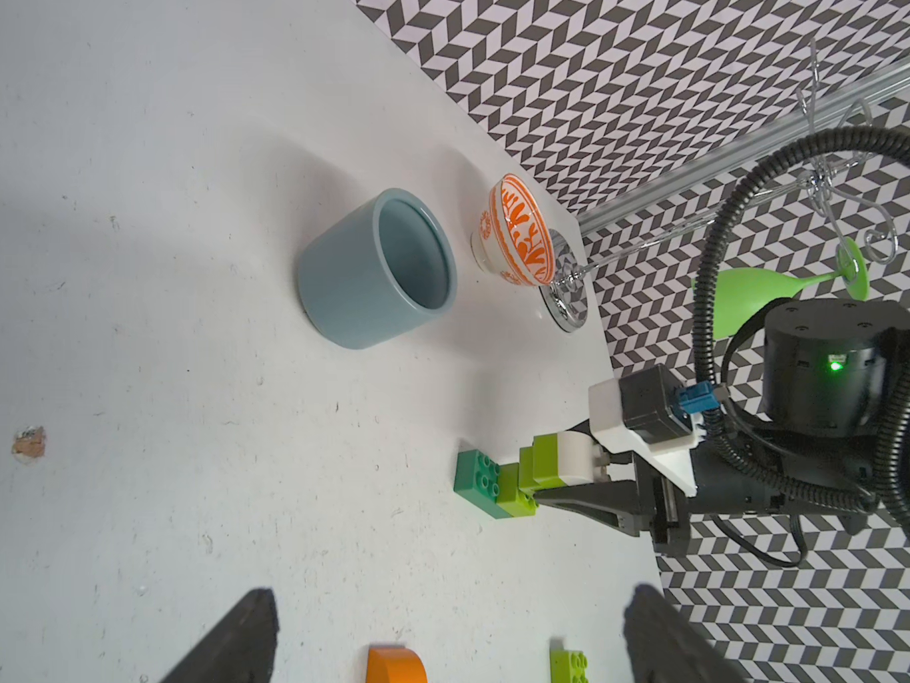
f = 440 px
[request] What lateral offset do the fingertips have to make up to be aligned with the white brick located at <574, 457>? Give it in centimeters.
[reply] Right: 10.4 cm
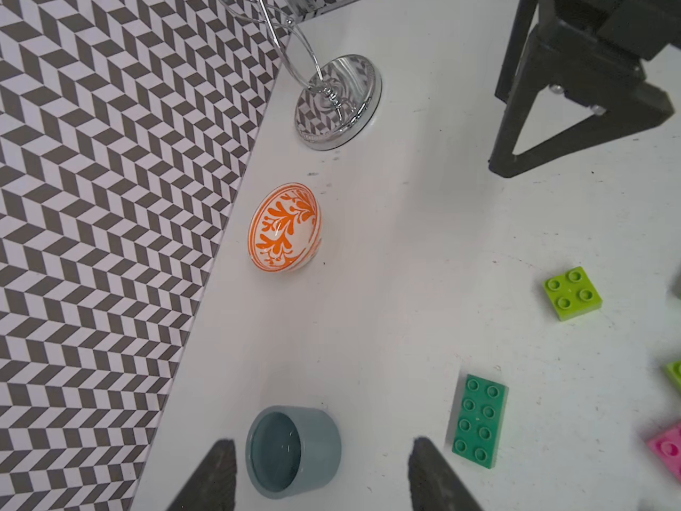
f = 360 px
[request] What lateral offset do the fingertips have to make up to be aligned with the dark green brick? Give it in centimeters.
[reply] Right: 14.8 cm
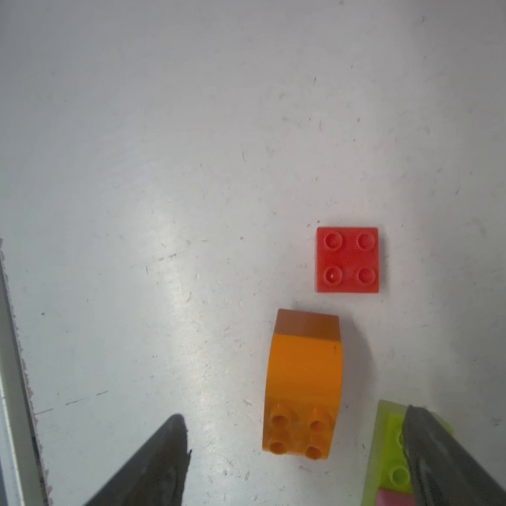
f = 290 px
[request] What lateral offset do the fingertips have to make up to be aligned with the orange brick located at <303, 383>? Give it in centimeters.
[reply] Right: 0.6 cm
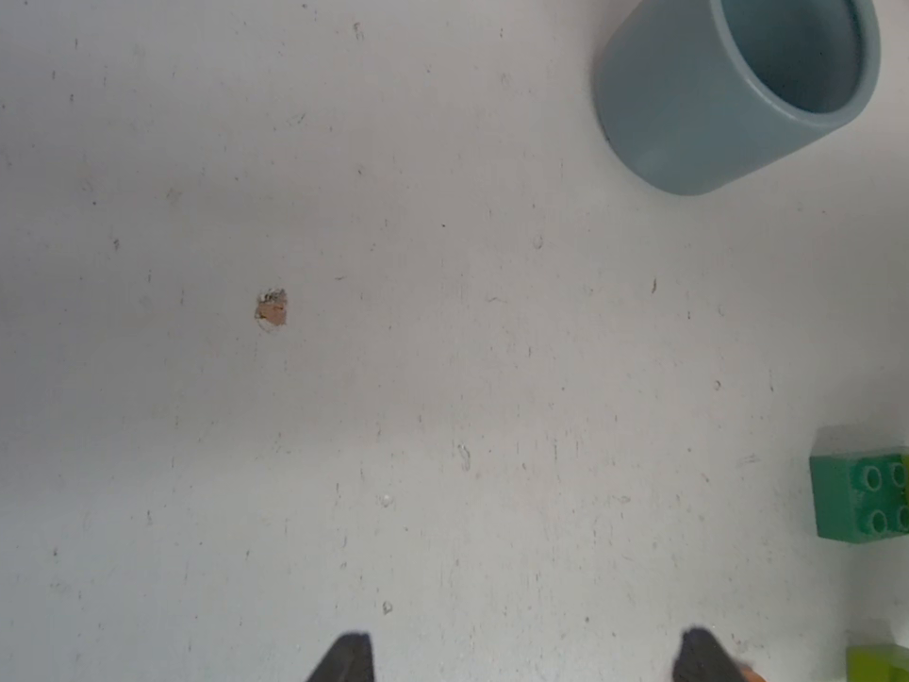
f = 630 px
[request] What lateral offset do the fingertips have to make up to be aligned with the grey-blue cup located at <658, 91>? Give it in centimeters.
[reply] Right: 5.9 cm
